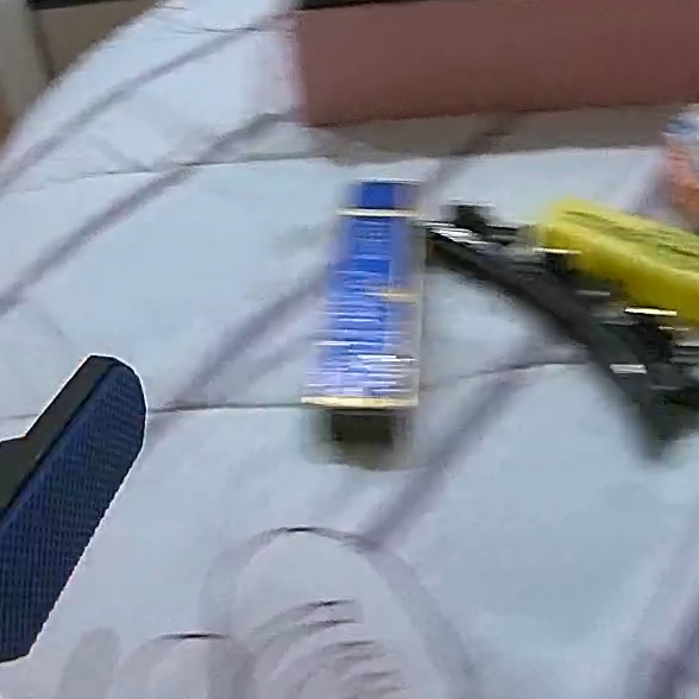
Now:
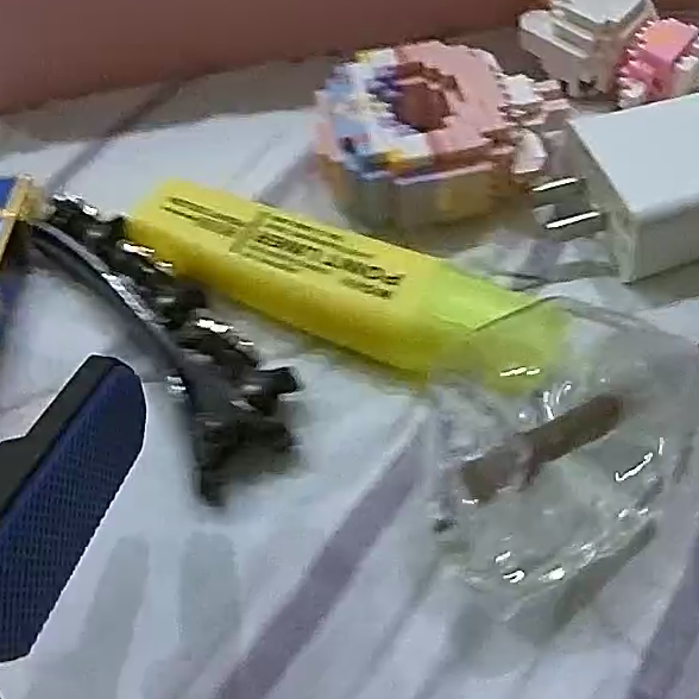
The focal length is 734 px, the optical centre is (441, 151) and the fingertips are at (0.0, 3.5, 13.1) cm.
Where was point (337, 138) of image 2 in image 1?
out of view
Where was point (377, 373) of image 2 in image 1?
out of view
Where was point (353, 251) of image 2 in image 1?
out of view
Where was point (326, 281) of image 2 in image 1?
out of view
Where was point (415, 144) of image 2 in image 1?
out of view
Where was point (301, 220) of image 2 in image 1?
[680, 234]
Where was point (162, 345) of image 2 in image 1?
[594, 330]
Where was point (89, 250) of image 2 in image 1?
[499, 250]
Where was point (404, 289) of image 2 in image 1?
out of view
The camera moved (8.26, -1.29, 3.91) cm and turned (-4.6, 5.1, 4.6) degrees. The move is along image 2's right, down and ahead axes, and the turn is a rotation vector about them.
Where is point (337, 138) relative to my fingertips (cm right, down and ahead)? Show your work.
In image 1: out of view, so can't triangulate
Estimated depth: about 17.4 cm
Right of the camera = (x - centre x) * depth / focal length = (337 - 441) * 17.4 / 734 = -2.5 cm
Down from the camera = (y - centre y) * depth / focal length = (138 - 151) * 17.4 / 734 = -0.3 cm
From the fingertips = (right, down, depth) - fingertips = (-2.5, -0.3, 17.4) - (0.0, 3.5, 13.1) = (-2.5, -3.8, 4.3) cm
Between the fingers? no
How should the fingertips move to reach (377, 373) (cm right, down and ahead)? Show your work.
In image 1: out of view, so can't triangulate
Estimated depth: about 14.5 cm
Right of the camera: about -1.3 cm
Down from the camera: about 4.6 cm
From the fingertips = (right, down, depth) - fingertips = (-1.3, 4.6, 14.5) - (0.0, 3.5, 13.1) = (-1.3, 1.1, 1.4) cm
Between the fingers? maybe
